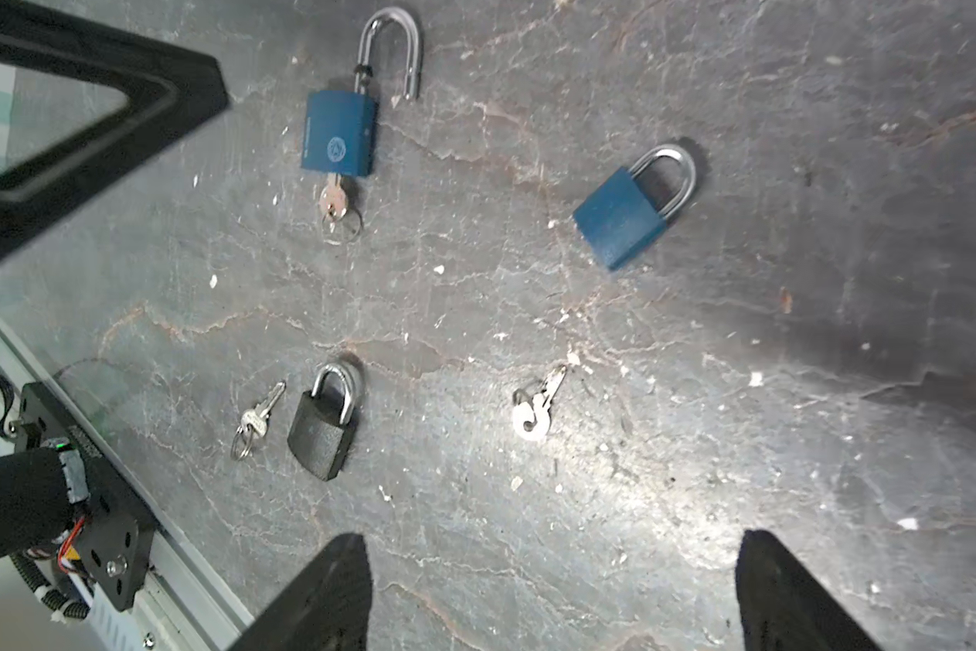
Sweeping right in the camera image, does the gripper travel toward or away from the dark padlock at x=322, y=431? away from
To slide the dark padlock to the horizontal centre of the photo, which way should it move, right or left? right
